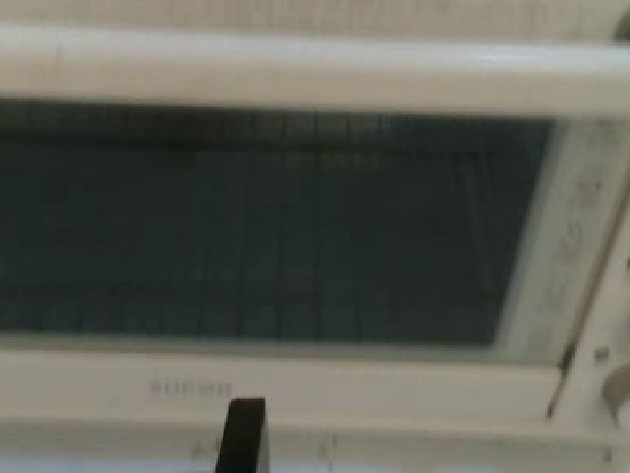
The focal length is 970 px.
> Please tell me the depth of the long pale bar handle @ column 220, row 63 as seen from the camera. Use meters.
0.342 meters
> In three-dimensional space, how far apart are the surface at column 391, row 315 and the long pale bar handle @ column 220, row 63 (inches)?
7.5 inches
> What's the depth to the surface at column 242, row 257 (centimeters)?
47.0 centimeters
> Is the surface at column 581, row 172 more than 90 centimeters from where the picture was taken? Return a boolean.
False
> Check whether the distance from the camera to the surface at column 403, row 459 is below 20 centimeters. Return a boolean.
False
